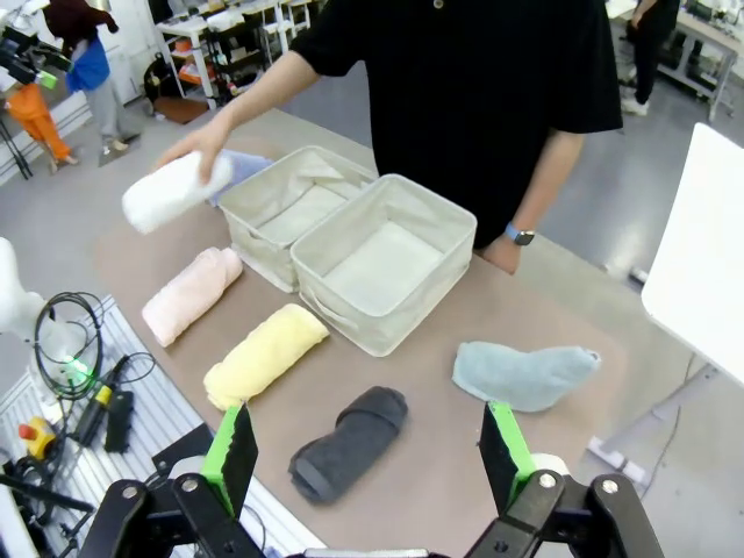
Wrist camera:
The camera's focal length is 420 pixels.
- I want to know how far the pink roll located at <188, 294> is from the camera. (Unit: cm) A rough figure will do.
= 75
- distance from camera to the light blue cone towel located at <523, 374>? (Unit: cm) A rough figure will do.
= 58
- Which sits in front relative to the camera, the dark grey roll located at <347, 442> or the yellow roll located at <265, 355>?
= dark grey roll
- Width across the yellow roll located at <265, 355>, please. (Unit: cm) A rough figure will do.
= 9
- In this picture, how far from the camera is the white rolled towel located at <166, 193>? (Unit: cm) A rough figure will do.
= 64
